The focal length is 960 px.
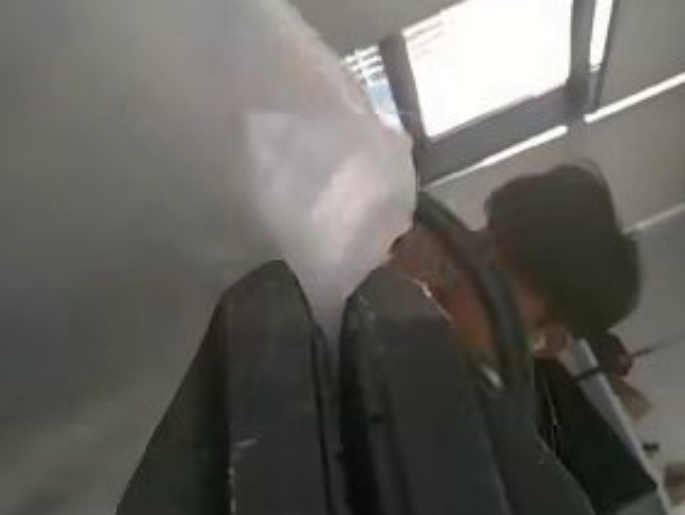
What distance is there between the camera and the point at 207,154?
0.10 meters

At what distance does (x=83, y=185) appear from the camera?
3.64 inches

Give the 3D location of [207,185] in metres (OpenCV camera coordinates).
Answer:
(-0.014, -0.007, 0.095)

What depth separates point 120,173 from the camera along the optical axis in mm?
93

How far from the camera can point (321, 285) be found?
0.291 feet

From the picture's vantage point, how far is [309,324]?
0.08 m

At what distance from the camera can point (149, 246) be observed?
0.316 ft

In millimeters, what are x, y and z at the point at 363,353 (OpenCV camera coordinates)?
(1, 8, 77)

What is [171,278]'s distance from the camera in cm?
9.8

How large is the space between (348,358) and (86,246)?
0.03 metres

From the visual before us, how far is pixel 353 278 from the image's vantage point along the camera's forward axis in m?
0.09

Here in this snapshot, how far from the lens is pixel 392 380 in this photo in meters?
0.07

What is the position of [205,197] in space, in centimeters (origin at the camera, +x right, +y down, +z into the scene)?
(-1.4, -0.6, 9.6)
